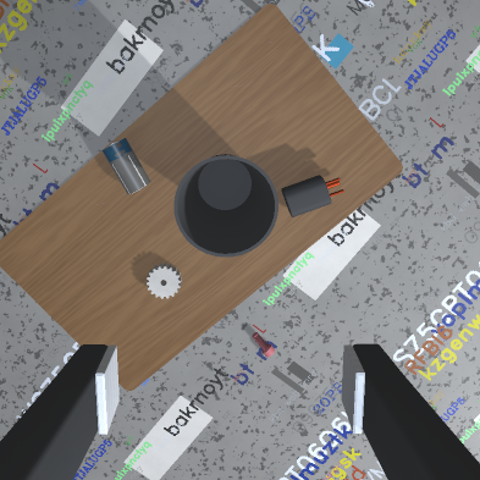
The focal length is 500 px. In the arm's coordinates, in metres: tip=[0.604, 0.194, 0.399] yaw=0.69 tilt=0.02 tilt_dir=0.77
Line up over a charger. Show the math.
Charger: pixel (309, 194)
Spot straight below the gripper: (222, 169)
Error right in the picture ≈ 0.085 m
Error up in the picture ≈ -0.021 m
Picture right, in the arm's axes = (cos(yaw), sin(yaw)) = (cos(0.69), sin(0.69)) = (0.771, 0.637)
Picture up, in the arm's axes = (-sin(yaw), cos(yaw)) = (-0.637, 0.771)
Move = error right × picture right + error up × picture up = 0.085 × (0.771, 0.637) + (-0.021) × (-0.637, 0.771) = (0.079, 0.038) m
Target = tip + move = (0.604, 0.194) + (0.079, 0.038) = (0.683, 0.232) m
Length of the move = √(0.079² + 0.038²) = 0.088 m
Lined up before moving (within 0.02 m)? 0.088 ≥ 0.02, so no
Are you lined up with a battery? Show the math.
Battery: pixel (126, 166)
Spot straight below the gripper: (222, 169)
Error right in the picture ≈ -0.092 m
Error up in the picture ≈ 0.006 m
Picture right, in the arm's axes = (cos(yaw), sin(yaw)) = (cos(0.69), sin(0.69)) = (0.771, 0.637)
Picture up, in the arm's axes = (-sin(yaw), cos(yaw)) = (-0.637, 0.771)
Move = error right × picture right + error up × picture up = -0.092 × (0.771, 0.637) + 0.006 × (-0.637, 0.771) = (-0.075, -0.054) m
Target = tip + move = (0.604, 0.194) + (-0.075, -0.054) = (0.529, 0.140) m
Length of the move = √((-0.075)² + (-0.054)²) = 0.092 m
Lined up (within 0.02 m)? 0.092 ≥ 0.02, so no
